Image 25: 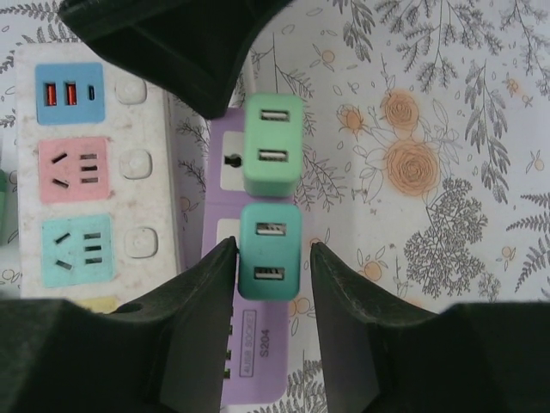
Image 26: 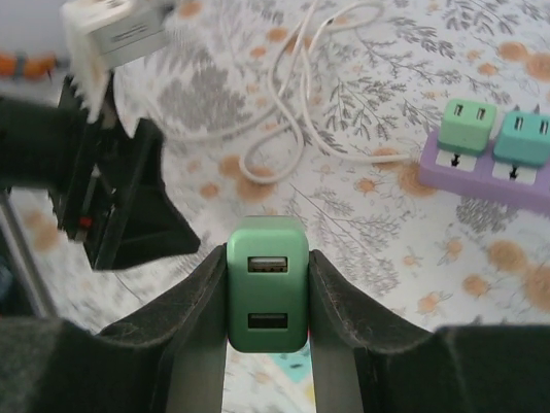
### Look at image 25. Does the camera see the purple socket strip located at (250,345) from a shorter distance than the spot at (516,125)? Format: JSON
{"result": true}

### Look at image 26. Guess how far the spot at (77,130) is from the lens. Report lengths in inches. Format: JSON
{"result_in": 9.6}

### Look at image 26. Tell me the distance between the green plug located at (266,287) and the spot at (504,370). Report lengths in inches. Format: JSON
{"result_in": 3.8}

